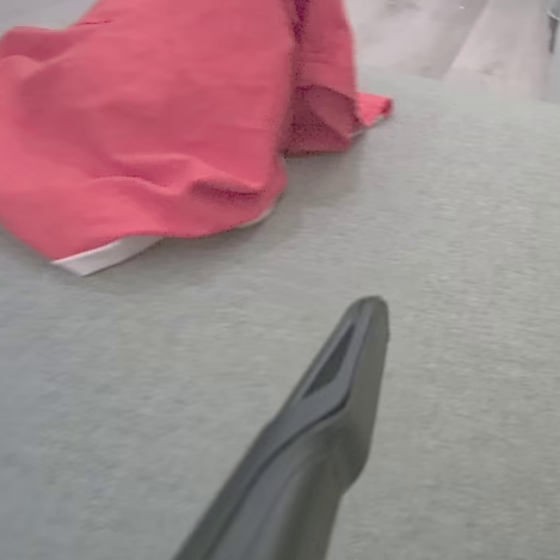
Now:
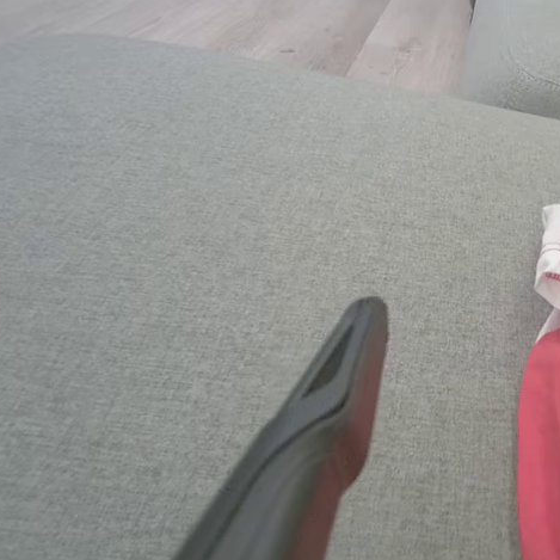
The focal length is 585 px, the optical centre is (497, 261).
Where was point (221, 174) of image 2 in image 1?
[394, 159]
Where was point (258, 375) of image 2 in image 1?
[455, 312]
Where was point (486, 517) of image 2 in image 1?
out of view
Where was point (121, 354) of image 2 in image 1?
[345, 289]
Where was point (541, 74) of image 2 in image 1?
out of view
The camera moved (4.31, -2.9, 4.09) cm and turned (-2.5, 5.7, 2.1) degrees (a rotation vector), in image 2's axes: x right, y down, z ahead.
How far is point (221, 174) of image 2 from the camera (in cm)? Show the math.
In image 1: (394, 159)
Lens distortion: small
Corrected for the turn = (394, 159) rotated by (2.5, -5.7, -2.1) degrees = (327, 135)
Disparity in x = 327 - 221 = 106 px
Pixels from centre = 327 - 497 = -170 px
Depth = (focal length × move right - pixels from centre × move ahead) / disparity = (585 × 4.31 - (-170) × 4.09) / 106 = (2521.35 - (-695.3)) / 106 = 3216.65 / 106 = 30.3 cm
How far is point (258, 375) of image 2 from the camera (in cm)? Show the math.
In image 1: (455, 312)
Lens distortion: small
Corrected for the turn = (455, 312) rotated by (2.5, -5.7, -2.1) degrees = (398, 289)
Disparity in x = 398 - 258 = 140 px
Pixels from centre = 398 - 497 = -99 px
Depth = (focal length × move right - pixels from centre × move ahead) / disparity = (585 × 4.31 - (-99) × 4.09) / 140 = (2521.35 - (-404.91)) / 140 = 2926.26 / 140 = 20.9 cm
